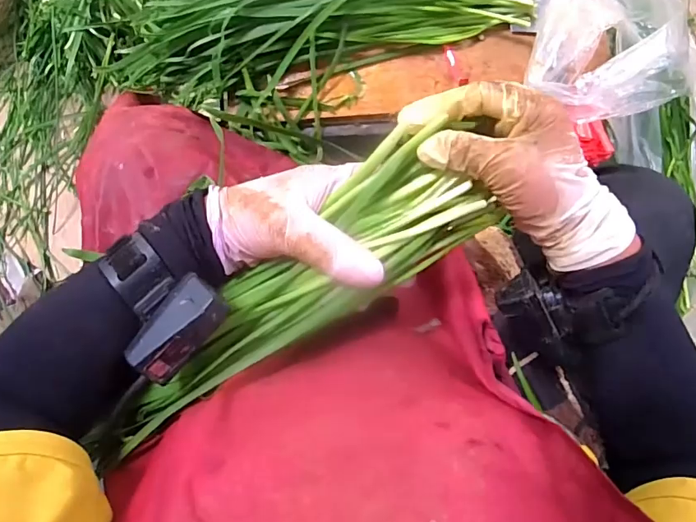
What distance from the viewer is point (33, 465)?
0.206 metres

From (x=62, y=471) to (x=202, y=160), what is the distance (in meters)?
0.300

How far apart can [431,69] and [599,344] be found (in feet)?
1.350

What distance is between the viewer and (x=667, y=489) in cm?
23.8

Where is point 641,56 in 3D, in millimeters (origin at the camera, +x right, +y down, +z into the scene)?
(324, -220, 456)

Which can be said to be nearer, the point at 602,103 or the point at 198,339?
the point at 198,339

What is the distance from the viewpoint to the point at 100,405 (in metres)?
0.305

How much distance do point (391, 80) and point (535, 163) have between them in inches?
14.11

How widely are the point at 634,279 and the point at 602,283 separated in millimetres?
21

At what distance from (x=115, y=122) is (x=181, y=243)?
208 millimetres

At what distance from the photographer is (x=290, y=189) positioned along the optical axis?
12.42 inches

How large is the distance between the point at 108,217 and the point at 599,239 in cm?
39.1

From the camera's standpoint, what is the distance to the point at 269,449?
0.248m

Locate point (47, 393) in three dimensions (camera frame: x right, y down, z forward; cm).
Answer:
(-18.6, 8.5, 26.7)

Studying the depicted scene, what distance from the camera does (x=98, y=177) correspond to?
1.378ft

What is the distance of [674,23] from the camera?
0.484 m

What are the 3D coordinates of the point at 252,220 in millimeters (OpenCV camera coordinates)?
(-58, -24, 303)

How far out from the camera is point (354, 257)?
0.300 metres

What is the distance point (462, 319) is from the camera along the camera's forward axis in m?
0.376
